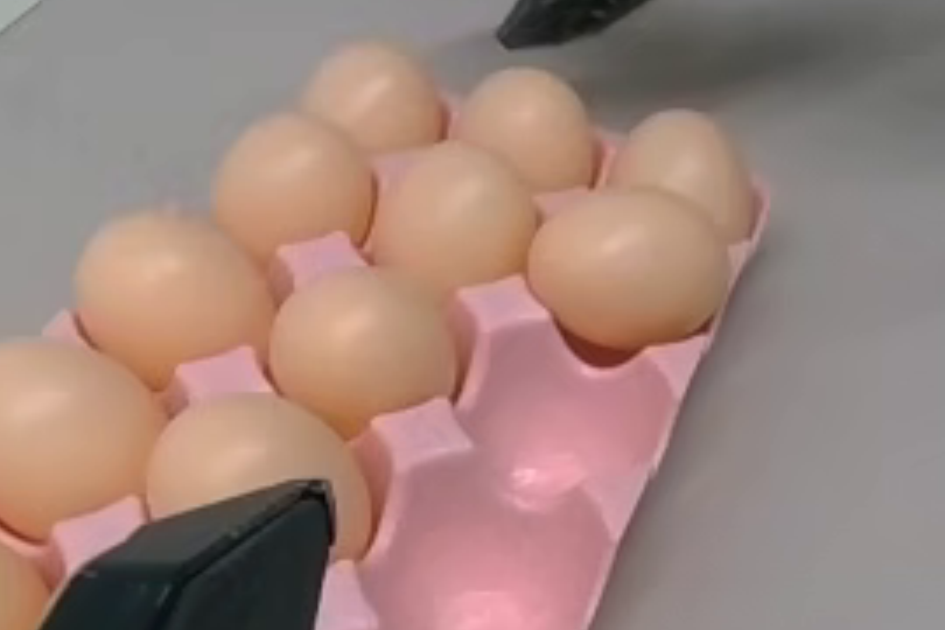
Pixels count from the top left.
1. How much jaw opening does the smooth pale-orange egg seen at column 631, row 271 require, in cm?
4.6
